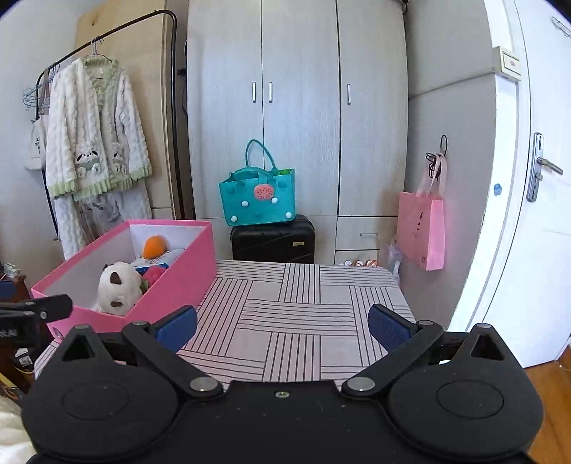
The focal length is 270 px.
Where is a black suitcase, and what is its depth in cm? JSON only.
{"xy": [273, 243], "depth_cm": 110.4}
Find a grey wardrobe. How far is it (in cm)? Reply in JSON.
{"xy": [299, 106], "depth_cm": 107.9}
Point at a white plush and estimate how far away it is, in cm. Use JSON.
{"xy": [120, 285], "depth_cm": 33.4}
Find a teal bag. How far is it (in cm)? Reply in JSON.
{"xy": [257, 200], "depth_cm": 107.6}
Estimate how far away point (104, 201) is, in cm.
128.3
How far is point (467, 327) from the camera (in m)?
0.771
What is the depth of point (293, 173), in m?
1.124
